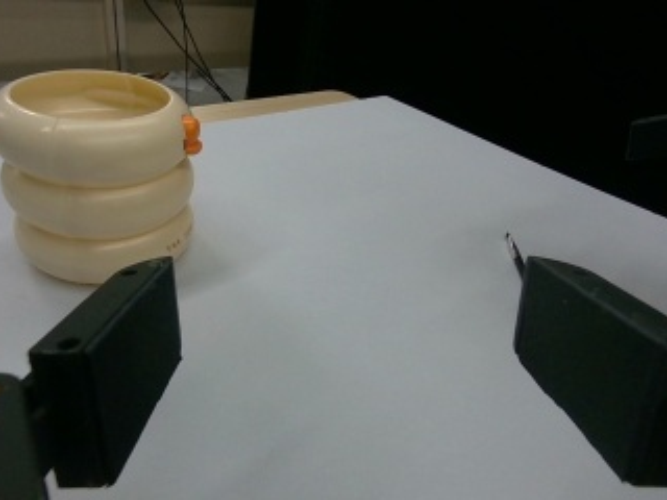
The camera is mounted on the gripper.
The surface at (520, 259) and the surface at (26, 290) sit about 0.344 meters from each other.
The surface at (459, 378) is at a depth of 0.256 meters.
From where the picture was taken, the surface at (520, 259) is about 0.368 meters away.
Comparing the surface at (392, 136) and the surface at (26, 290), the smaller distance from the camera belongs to the surface at (26, 290).
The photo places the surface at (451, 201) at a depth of 0.437 meters.
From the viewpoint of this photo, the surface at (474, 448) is 0.220 meters away.
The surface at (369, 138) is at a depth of 0.531 meters.
